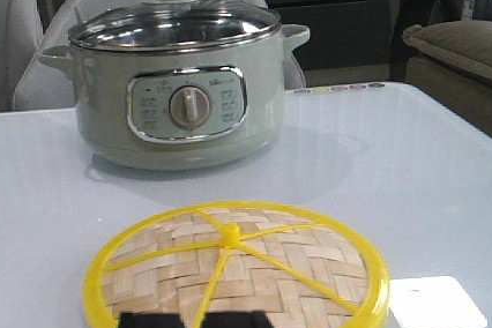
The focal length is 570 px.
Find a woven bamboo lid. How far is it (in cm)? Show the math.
Position in the image: (291, 263)
Endpoints: (92, 265), (386, 303)
Span in pixels = sqrt((386 - 92)^2 + (303 - 265)^2) = 296 px
Physical span ≈ 21.3 cm
Distance = focal length * physical span / span in pixels = 570 * 21.3 / 296 = 41.0 cm
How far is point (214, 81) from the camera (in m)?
0.558
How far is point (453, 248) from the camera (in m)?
0.462
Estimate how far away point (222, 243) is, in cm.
41.1
